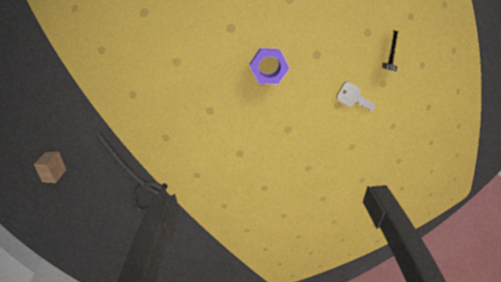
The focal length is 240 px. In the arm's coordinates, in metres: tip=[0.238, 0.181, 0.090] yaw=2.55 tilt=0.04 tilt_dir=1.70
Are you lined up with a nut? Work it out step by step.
Nut: pixel (274, 75)
Spot straight below the gripper: (259, 118)
Offset right in the picture ≈ 0.012 m
Offset up in the picture ≈ 0.040 m
Picture right, in the arm's axes = (cos(yaw), sin(yaw)) = (cos(2.55), sin(2.55)) = (-0.830, 0.558)
Picture up, in the arm's axes = (-sin(yaw), cos(yaw)) = (-0.558, -0.830)
Move = offset right × picture right + offset up × picture up = 0.012 × (-0.830, 0.558) + 0.040 × (-0.558, -0.830) = (-0.032, -0.027) m
New position = tip + move = (0.238, 0.181) + (-0.032, -0.027) = (0.206, 0.154) m
Distance to move = √((-0.032)² + (-0.027)²) = 0.042 m
Lined up (within 0.02 m)? 0.042 ≥ 0.02, so no
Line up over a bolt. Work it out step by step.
Bolt: pixel (391, 54)
Spot straight below the gripper: (259, 118)
Offset right in the picture ≈ 0.113 m
Offset up in the picture ≈ 0.063 m
Picture right, in the arm's axes = (cos(yaw), sin(yaw)) = (cos(2.55), sin(2.55)) = (-0.830, 0.558)
Picture up, in the arm's axes = (-sin(yaw), cos(yaw)) = (-0.558, -0.830)
Move = offset right × picture right + offset up × picture up = 0.113 × (-0.830, 0.558) + 0.063 × (-0.558, -0.830) = (-0.129, 0.011) m
New position = tip + move = (0.238, 0.181) + (-0.129, 0.011) = (0.109, 0.192) m
Distance to move = √((-0.129)² + 0.011²) = 0.129 m
Already lined up (within 0.02 m)? 0.129 ≥ 0.02, so no
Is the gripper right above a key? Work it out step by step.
Key: pixel (353, 96)
Spot straight below the gripper: (259, 118)
Offset right in the picture ≈ 0.083 m
Offset up in the picture ≈ 0.021 m
Picture right, in the arm's axes = (cos(yaw), sin(yaw)) = (cos(2.55), sin(2.55)) = (-0.830, 0.558)
Picture up, in the arm's axes = (-sin(yaw), cos(yaw)) = (-0.558, -0.830)
Move = offset right × picture right + offset up × picture up = 0.083 × (-0.830, 0.558) + 0.021 × (-0.558, -0.830) = (-0.081, 0.029) m
New position = tip + move = (0.238, 0.181) + (-0.081, 0.029) = (0.157, 0.210) m
Distance to move = √((-0.081)² + 0.029²) = 0.086 m
Lined up (within 0.02 m)? 0.086 ≥ 0.02, so no
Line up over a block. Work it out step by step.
Block: pixel (50, 167)
Spot straight below the gripper: (259, 118)
Offset right in the picture ≈ -0.230 m
Offset up in the picture ≈ -0.026 m
Picture right, in the arm's axes = (cos(yaw), sin(yaw)) = (cos(2.55), sin(2.55)) = (-0.830, 0.558)
Picture up, in the arm's axes = (-sin(yaw), cos(yaw)) = (-0.558, -0.830)
Move = offset right × picture right + offset up × picture up = -0.230 × (-0.830, 0.558) + (-0.026) × (-0.558, -0.830) = (0.205, -0.107) m
New position = tip + move = (0.238, 0.181) + (0.205, -0.107) = (0.443, 0.074) m
Distance to move = √(0.205² + (-0.107)²) = 0.231 m
Already lined up (within 0.02 m)? 0.231 ≥ 0.02, so no
